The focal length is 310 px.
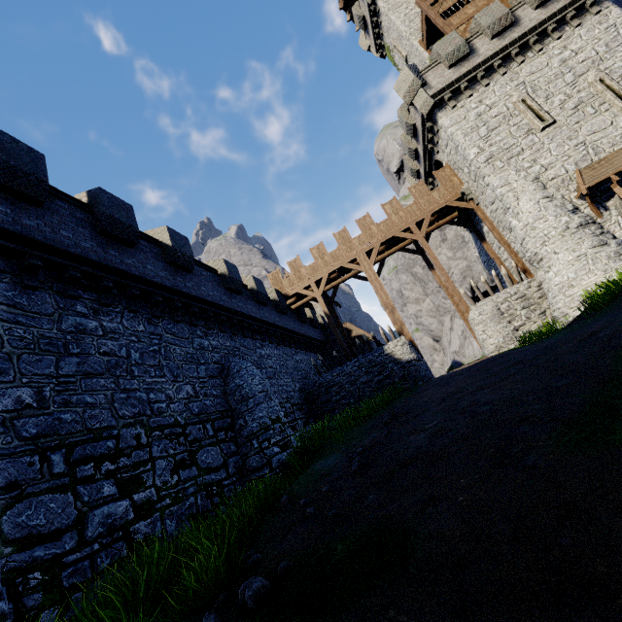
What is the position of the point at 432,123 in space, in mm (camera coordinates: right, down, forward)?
(7746, -11881, 19750)

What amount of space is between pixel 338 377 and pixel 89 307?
1436 cm

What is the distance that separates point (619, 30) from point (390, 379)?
2189 centimetres

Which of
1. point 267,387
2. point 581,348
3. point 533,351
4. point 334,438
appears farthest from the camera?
point 267,387

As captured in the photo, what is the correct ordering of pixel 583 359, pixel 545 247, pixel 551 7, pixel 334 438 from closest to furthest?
pixel 583 359 → pixel 334 438 → pixel 545 247 → pixel 551 7

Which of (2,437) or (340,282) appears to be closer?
(2,437)

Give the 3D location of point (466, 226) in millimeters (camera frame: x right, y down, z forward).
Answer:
(11293, -6086, 22516)

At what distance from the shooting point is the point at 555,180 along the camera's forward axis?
620 inches

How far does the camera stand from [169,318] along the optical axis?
12352mm

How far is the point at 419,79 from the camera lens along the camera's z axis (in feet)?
61.4

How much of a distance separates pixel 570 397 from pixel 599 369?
115cm

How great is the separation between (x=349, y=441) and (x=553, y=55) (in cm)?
2290

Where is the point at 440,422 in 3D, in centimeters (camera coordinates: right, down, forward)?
(315, 270, 755)

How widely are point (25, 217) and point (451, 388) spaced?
14002 mm

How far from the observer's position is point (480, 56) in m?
18.0

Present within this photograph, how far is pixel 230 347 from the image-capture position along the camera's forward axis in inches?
604

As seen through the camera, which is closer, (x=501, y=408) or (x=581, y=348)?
(x=501, y=408)

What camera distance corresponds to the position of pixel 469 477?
4.29 meters

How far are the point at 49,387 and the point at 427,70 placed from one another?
2419 centimetres

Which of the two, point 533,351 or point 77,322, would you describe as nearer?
point 77,322

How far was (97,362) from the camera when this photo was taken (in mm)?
8711

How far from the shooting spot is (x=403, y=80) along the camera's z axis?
1941 centimetres

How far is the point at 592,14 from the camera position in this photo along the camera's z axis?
16703 millimetres
